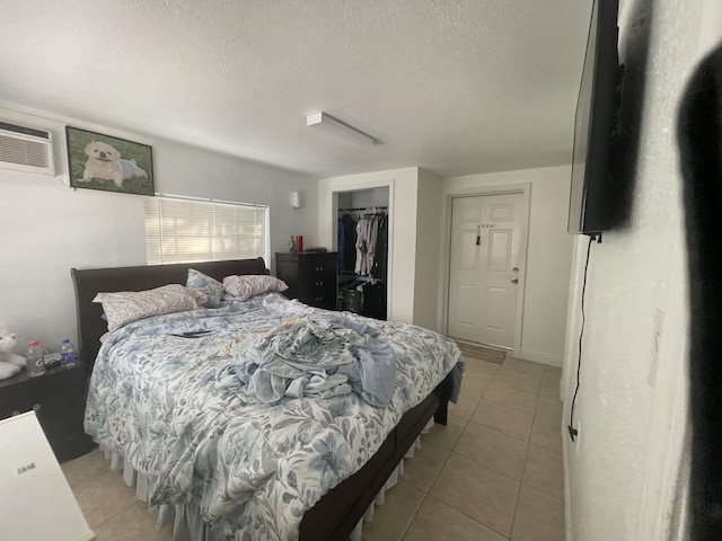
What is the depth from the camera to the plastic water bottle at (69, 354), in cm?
198.3
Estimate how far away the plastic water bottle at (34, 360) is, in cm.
182.6
